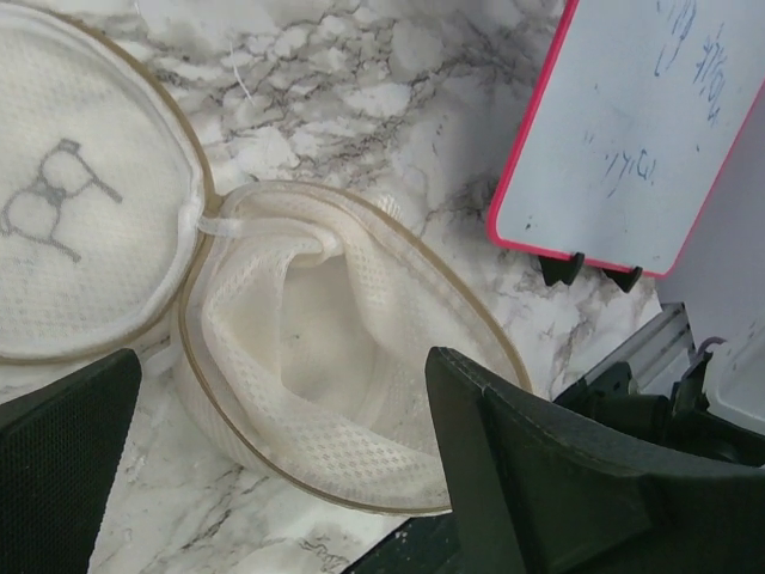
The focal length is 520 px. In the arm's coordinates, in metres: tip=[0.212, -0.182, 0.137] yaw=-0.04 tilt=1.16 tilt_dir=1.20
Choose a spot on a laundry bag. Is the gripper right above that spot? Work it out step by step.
Laundry bag: at (18, 224)
Going straight down, the gripper lands at: (130, 369)
Error right in the image ~ -0.054 m
Error up in the image ~ 0.063 m
Image right, in the arm's axes = (cos(yaw), sin(yaw)) = (cos(-0.04), sin(-0.04)) = (0.999, -0.040)
Image up, in the arm's axes = (-sin(yaw), cos(yaw)) = (0.040, 0.999)
Move = error right * image right + error up * image up = -0.054 * (0.999, -0.040) + 0.063 * (0.040, 0.999) = (-0.051, 0.065) m
Target = tip + move = (0.212, -0.182) + (-0.051, 0.065) = (0.161, -0.117) m
Distance to move = sqrt((-0.051)**2 + 0.065**2) = 0.083 m
Lined up (within 0.02 m)? 0.083 >= 0.02, so no
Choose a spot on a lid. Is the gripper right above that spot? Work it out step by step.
Lid: at (5, 188)
Going straight down, the gripper lands at: (130, 369)
Error right in the image ~ -0.060 m
Error up in the image ~ 0.079 m
Image right, in the arm's axes = (cos(yaw), sin(yaw)) = (cos(-0.04), sin(-0.04)) = (0.999, -0.040)
Image up, in the arm's axes = (-sin(yaw), cos(yaw)) = (0.040, 0.999)
Move = error right * image right + error up * image up = -0.060 * (0.999, -0.040) + 0.079 * (0.040, 0.999) = (-0.057, 0.081) m
Target = tip + move = (0.212, -0.182) + (-0.057, 0.081) = (0.155, -0.101) m
Distance to move = sqrt((-0.057)**2 + 0.081**2) = 0.099 m
Lined up (within 0.02 m)? 0.099 >= 0.02, so no
